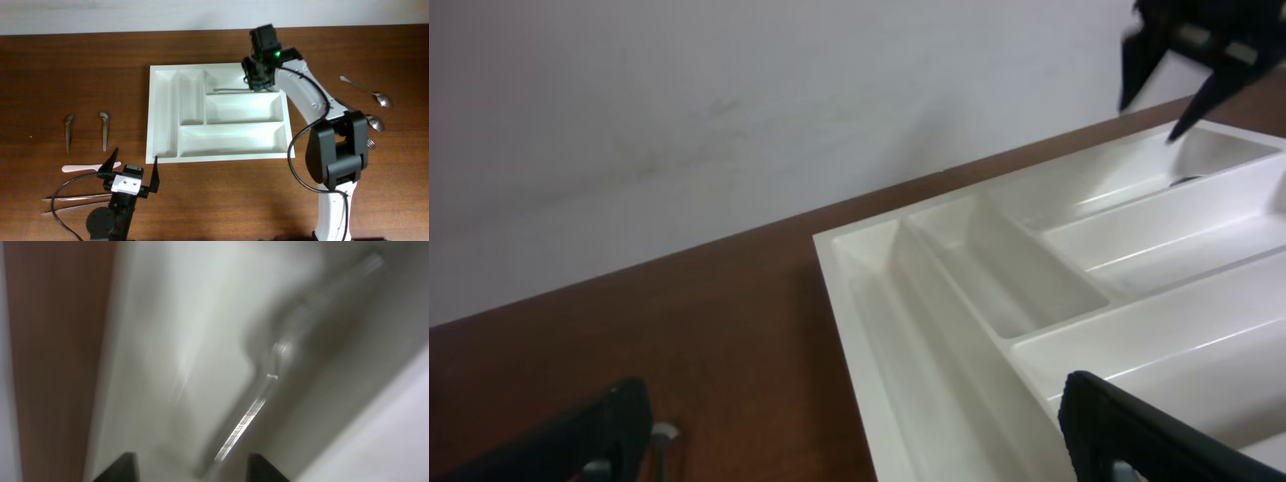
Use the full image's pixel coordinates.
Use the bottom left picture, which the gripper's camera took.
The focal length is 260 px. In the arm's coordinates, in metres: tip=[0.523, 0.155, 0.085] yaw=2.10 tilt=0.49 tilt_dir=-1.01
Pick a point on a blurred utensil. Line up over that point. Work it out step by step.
Blurred utensil: at (250, 415)
Where the gripper would land: (253, 374)
Offset right in the picture ~ 0.001 m
Offset up in the picture ~ -0.030 m
Picture right, in the arm's axes = (cos(yaw), sin(yaw)) = (cos(2.10), sin(2.10)) = (-0.505, 0.863)
Picture up, in the arm's axes = (-sin(yaw), cos(yaw)) = (-0.863, -0.505)
Move = offset right * picture right + offset up * picture up = 0.001 * (-0.505, 0.863) + (-0.030) * (-0.863, -0.505) = (0.025, 0.016) m
Target = tip + move = (0.523, 0.155) + (0.025, 0.016) = (0.548, 0.171) m
Distance to move = sqrt(0.025**2 + 0.016**2) = 0.030 m
Lined up before the move (within 0.02 m)? 0.030 >= 0.02, so no
